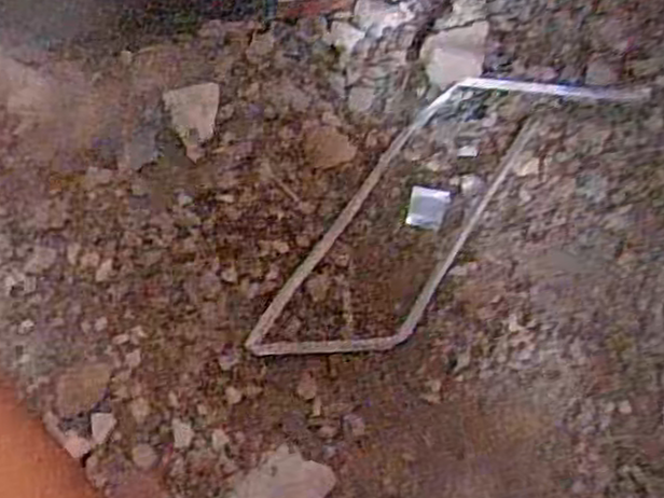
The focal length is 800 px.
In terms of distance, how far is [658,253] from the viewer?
0.84 meters

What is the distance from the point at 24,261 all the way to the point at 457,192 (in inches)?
17.40

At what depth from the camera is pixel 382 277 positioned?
2.584ft

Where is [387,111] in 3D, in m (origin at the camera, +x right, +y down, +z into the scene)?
(0.062, -0.154, 0.900)

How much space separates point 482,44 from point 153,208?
1.371 ft

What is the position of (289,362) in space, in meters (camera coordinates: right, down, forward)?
(-0.040, 0.107, 0.753)

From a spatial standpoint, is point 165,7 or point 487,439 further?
point 165,7

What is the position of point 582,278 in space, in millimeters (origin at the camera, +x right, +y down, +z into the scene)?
(246, 29, 792)

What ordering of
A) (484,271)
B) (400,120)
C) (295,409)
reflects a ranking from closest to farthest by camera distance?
(295,409) < (484,271) < (400,120)

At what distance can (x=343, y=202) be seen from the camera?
0.83m

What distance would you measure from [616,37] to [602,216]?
0.760 ft

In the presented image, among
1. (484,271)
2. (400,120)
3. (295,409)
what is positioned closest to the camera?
(295,409)

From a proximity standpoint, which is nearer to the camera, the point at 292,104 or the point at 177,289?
the point at 177,289

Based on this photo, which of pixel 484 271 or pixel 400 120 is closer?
pixel 484 271

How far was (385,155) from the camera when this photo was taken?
87.2 centimetres

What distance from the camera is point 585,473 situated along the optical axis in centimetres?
70.8

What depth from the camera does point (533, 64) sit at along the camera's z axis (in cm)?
92.3

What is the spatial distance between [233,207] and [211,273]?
0.08 metres

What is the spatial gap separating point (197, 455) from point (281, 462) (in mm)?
96

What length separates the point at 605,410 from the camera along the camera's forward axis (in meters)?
0.75

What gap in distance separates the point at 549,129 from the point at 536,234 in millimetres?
127

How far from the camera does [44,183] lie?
32.28 inches

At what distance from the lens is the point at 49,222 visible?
805mm
